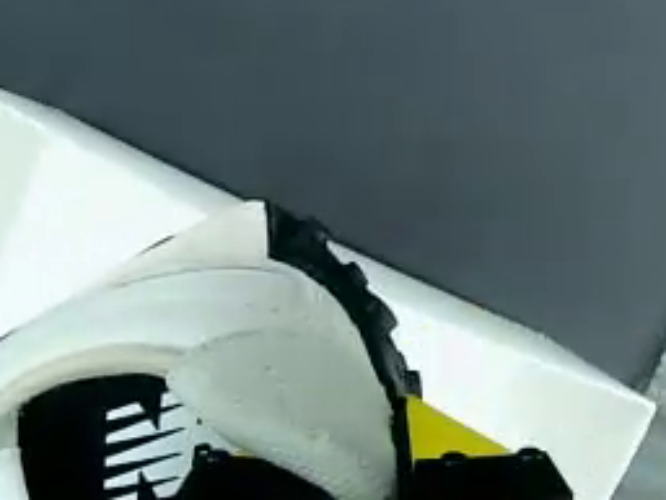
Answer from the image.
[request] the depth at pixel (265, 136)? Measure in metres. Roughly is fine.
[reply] About 0.34m.
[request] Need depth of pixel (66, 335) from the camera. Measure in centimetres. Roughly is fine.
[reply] Pixel (66, 335) sits about 10cm away.
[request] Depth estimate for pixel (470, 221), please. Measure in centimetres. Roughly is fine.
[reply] Maybe 36cm.
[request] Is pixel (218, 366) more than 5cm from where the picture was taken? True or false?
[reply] True.
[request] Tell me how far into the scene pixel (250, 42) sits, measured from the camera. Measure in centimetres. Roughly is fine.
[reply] It's 33cm away.
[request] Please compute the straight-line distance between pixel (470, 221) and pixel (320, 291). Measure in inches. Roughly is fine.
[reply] It comes to 10in.
